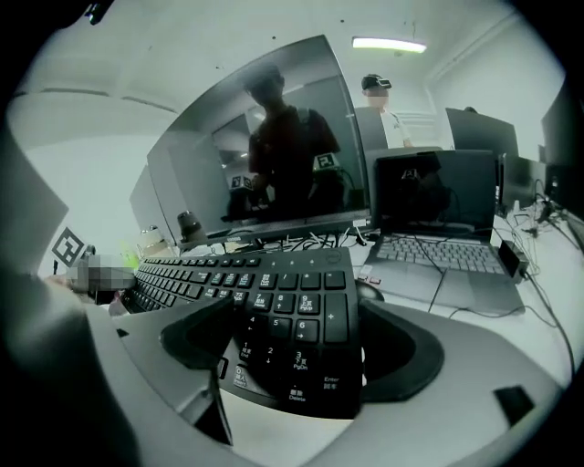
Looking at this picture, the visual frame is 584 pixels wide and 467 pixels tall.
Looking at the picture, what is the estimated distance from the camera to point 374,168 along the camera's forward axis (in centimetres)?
34.2

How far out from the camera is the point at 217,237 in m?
0.354

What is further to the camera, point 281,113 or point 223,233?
point 223,233

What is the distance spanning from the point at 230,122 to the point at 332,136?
0.203 metres

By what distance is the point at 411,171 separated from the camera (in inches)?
10.68

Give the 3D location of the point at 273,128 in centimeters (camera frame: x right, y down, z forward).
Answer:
(-3.8, -18.7, 21.1)

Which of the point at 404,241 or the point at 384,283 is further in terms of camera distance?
the point at 404,241

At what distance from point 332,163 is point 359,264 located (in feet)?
0.726

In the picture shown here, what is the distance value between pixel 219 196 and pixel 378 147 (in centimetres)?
58.8

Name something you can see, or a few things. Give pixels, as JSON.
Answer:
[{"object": "keyboard", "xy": [284, 293]}]

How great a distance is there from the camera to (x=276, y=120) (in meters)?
0.204

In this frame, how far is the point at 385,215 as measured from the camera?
0.361m

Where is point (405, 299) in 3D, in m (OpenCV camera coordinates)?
(0.177, 0.107, 0.171)

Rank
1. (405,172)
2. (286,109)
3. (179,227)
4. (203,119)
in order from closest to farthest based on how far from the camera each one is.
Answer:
(286,109) < (203,119) < (405,172) < (179,227)

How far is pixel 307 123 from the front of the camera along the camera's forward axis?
0.197m

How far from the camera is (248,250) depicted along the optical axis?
47.2cm

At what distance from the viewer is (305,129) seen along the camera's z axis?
0.202m

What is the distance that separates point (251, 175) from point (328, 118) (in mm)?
180
